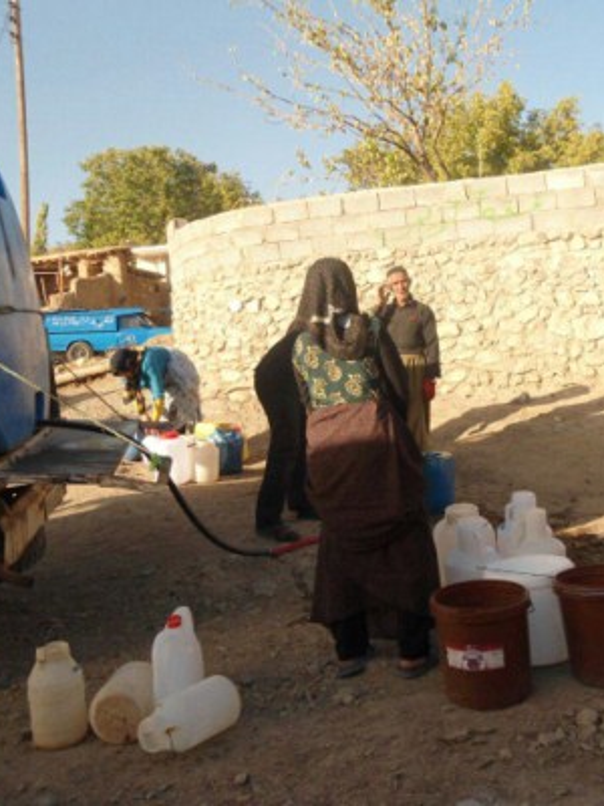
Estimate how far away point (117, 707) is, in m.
3.139
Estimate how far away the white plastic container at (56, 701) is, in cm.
317.4
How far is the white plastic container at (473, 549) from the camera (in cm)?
394.7
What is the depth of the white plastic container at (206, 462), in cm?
715.2
